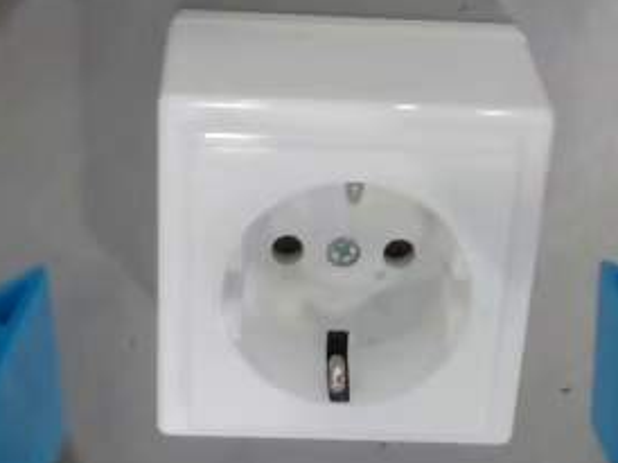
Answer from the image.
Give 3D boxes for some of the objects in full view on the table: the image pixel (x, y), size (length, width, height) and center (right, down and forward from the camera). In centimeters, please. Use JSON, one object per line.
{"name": "white power socket", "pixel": [350, 211], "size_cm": [6.0, 6.0, 5.0], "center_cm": [0.6, -0.3, 23.9]}

